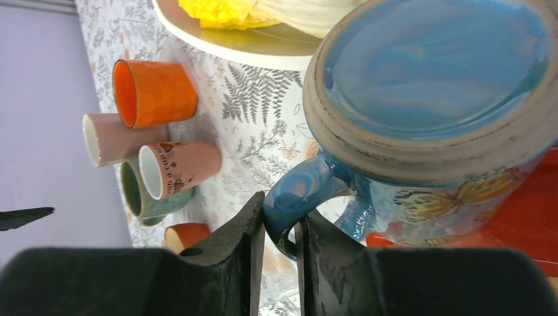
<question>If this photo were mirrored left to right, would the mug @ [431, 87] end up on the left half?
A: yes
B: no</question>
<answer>A: yes</answer>
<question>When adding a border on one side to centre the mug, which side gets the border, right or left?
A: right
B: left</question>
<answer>A: right</answer>
